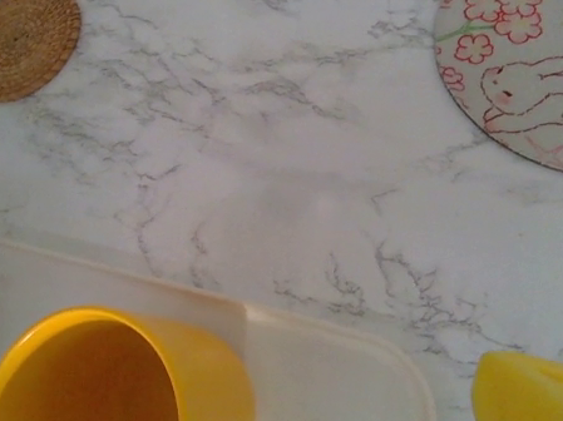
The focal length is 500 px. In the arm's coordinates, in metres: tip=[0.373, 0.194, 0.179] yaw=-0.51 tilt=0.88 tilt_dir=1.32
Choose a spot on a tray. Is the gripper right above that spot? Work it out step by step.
Tray: at (345, 402)
Going straight down, the gripper lands at: (328, 389)
Gap right in the picture ≈ 0.007 m
Gap up in the picture ≈ -0.006 m
Picture right, in the arm's axes = (cos(yaw), sin(yaw)) = (cos(-0.51), sin(-0.51)) = (0.873, -0.488)
Picture up, in the arm's axes = (-sin(yaw), cos(yaw)) = (0.488, 0.873)
Move = gap right × picture right + gap up × picture up = 0.007 × (0.873, -0.488) + (-0.006) × (0.488, 0.873) = (0.003, -0.009) m
Target = tip + move = (0.373, 0.194) + (0.003, -0.009) = (0.376, 0.185) m
Distance to move = √(0.003² + (-0.009)²) = 0.009 m
Lined up (within 0.02 m)? 0.009 < 0.02, so yes
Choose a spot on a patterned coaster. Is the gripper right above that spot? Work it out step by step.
Patterned coaster: at (532, 23)
Going straight down, the gripper lands at: (328, 389)
Gap right in the picture ≈ 0.124 m
Gap up in the picture ≈ 0.184 m
Picture right, in the arm's axes = (cos(yaw), sin(yaw)) = (cos(-0.51), sin(-0.51)) = (0.873, -0.488)
Picture up, in the arm's axes = (-sin(yaw), cos(yaw)) = (0.488, 0.873)
Move = gap right × picture right + gap up × picture up = 0.124 × (0.873, -0.488) + 0.184 × (0.488, 0.873) = (0.198, 0.100) m
Target = tip + move = (0.373, 0.194) + (0.198, 0.100) = (0.571, 0.294) m
Distance to move = √(0.198² + 0.100²) = 0.222 m
Lined up (within 0.02 m)? 0.222 ≥ 0.02, so no
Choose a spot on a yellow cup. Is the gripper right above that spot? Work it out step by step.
Yellow cup: at (105, 394)
Going straight down, the gripper lands at: (328, 389)
Gap right in the picture ≈ -0.107 m
Gap up in the picture ≈ -0.003 m
Picture right, in the arm's axes = (cos(yaw), sin(yaw)) = (cos(-0.51), sin(-0.51)) = (0.873, -0.488)
Picture up, in the arm's axes = (-sin(yaw), cos(yaw)) = (0.488, 0.873)
Move = gap right × picture right + gap up × picture up = -0.107 × (0.873, -0.488) + (-0.003) × (0.488, 0.873) = (-0.095, 0.050) m
Target = tip + move = (0.373, 0.194) + (-0.095, 0.050) = (0.278, 0.244) m
Distance to move = √((-0.095)² + 0.050²) = 0.107 m
Lined up (within 0.02 m)? 0.107 ≥ 0.02, so no
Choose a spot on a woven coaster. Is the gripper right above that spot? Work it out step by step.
Woven coaster: at (21, 39)
Going straight down, the gripper lands at: (328, 389)
Gap right in the picture ≈ -0.215 m
Gap up in the picture ≈ 0.249 m
Picture right, in the arm's axes = (cos(yaw), sin(yaw)) = (cos(-0.51), sin(-0.51)) = (0.873, -0.488)
Picture up, in the arm's axes = (-sin(yaw), cos(yaw)) = (0.488, 0.873)
Move = gap right × picture right + gap up × picture up = -0.215 × (0.873, -0.488) + 0.249 × (0.488, 0.873) = (-0.066, 0.322) m
Target = tip + move = (0.373, 0.194) + (-0.066, 0.322) = (0.307, 0.516) m
Distance to move = √((-0.066)² + 0.322²) = 0.329 m
Lined up (within 0.02 m)? 0.329 ≥ 0.02, so no
